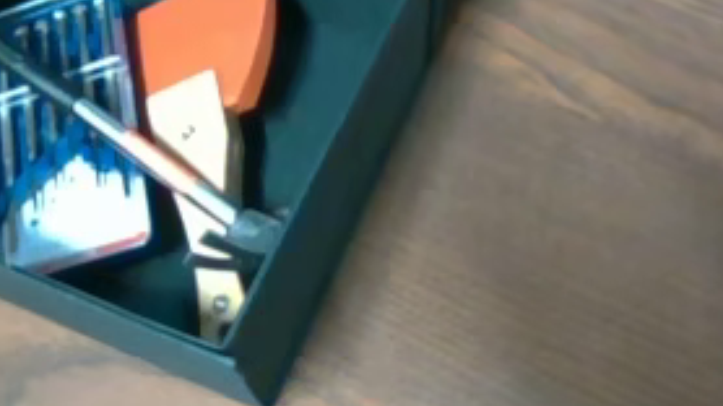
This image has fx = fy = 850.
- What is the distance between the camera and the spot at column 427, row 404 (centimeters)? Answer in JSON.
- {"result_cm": 32.9}
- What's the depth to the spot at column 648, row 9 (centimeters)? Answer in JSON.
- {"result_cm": 41.2}
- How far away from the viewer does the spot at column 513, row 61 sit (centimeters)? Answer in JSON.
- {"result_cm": 40.0}
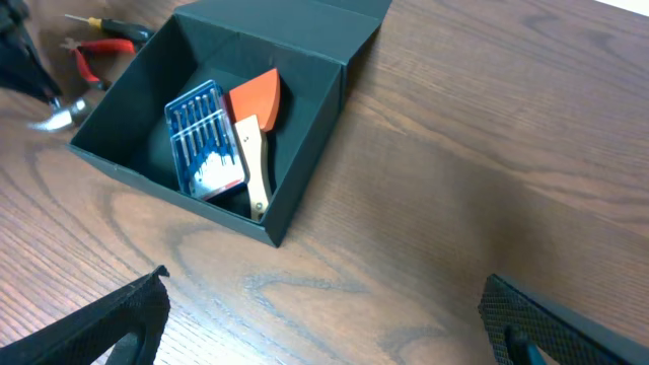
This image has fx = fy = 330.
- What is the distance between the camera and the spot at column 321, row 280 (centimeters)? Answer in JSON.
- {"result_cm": 31.9}
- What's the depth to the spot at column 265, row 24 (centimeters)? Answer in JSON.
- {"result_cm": 36.5}
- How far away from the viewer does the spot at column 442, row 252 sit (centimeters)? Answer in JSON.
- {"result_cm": 33.1}
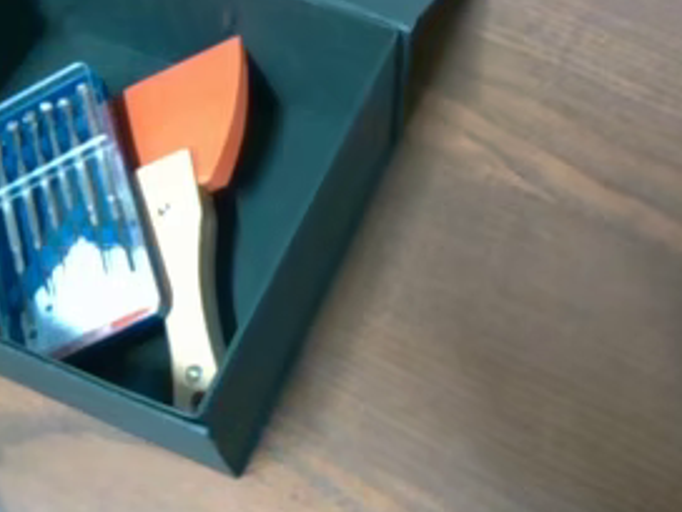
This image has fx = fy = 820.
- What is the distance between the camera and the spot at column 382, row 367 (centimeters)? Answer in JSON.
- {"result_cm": 35.2}
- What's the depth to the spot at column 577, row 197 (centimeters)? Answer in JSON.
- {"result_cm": 39.2}
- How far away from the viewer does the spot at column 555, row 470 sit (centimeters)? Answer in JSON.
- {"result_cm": 33.2}
